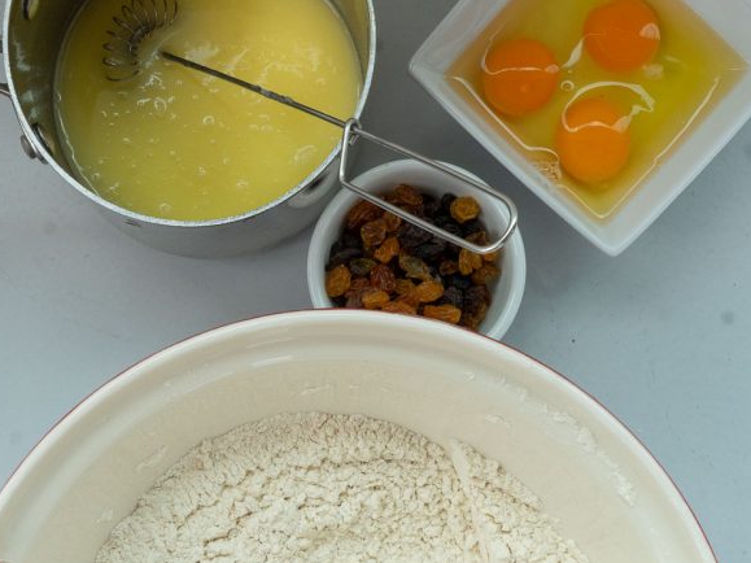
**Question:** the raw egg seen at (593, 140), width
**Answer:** ~3.7 cm

